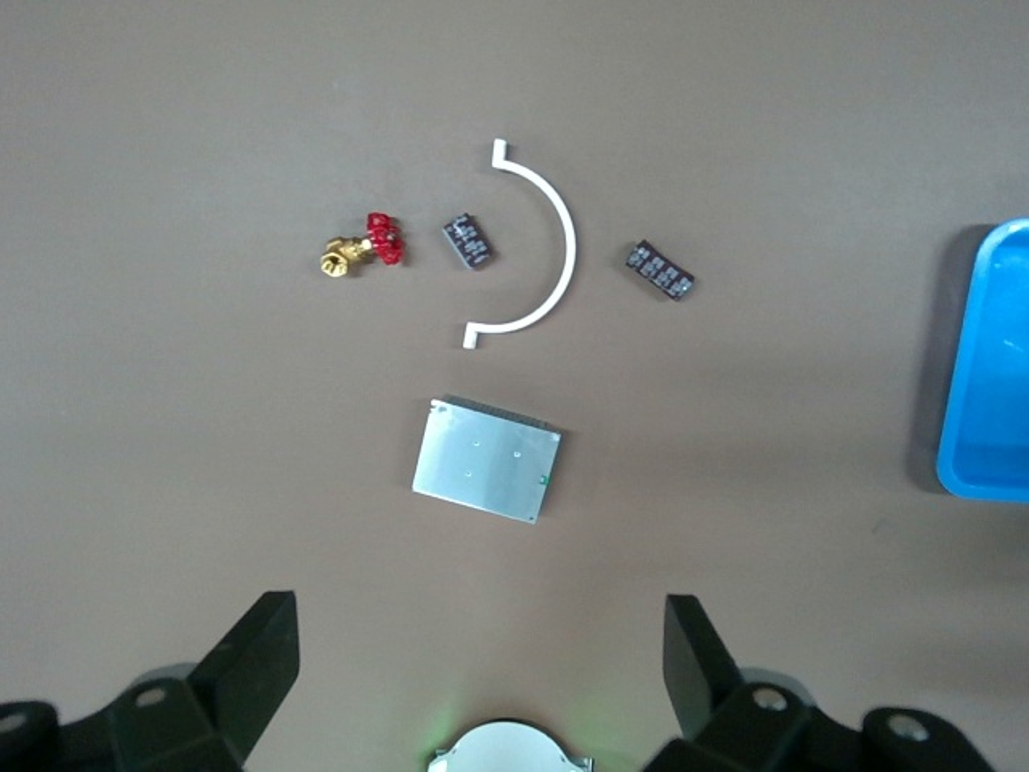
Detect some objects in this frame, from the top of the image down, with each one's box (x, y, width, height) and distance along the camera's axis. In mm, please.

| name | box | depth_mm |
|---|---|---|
| white curved handle | [463, 138, 114, 211] | 580 |
| blue plastic tray | [937, 219, 92, 284] | 617 |
| silver metal box | [413, 396, 148, 127] | 620 |

